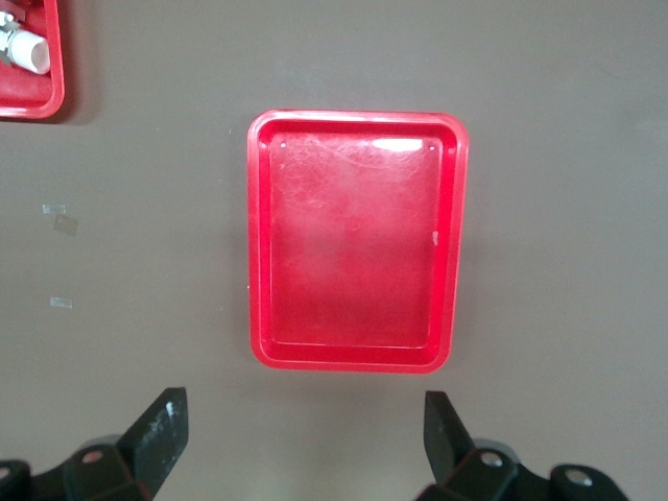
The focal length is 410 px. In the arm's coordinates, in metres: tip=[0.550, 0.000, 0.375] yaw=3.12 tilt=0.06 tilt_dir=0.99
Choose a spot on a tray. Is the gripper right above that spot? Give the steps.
Tray: at (355, 240)
Going straight down, the gripper lands at: (335, 248)
Gap right in the image ≈ 0.027 m
Gap up in the image ≈ 0.011 m
Image right, in the arm's axes = (cos(yaw), sin(yaw)) = (cos(3.12), sin(3.12)) = (-1.000, 0.022)
Image up, in the arm's axes = (-sin(yaw), cos(yaw)) = (-0.022, -1.000)
Move = gap right × image right + gap up × image up = 0.027 × (-1.000, 0.022) + 0.011 × (-0.022, -1.000) = (-0.027, -0.010) m
New position = tip + move = (0.550, 0.000) + (-0.027, -0.010) = (0.523, -0.010) m
Length of the move = √((-0.027)² + (-0.010)²) = 0.029 m
Lined up (within 0.02 m)? 0.029 ≥ 0.02, so no
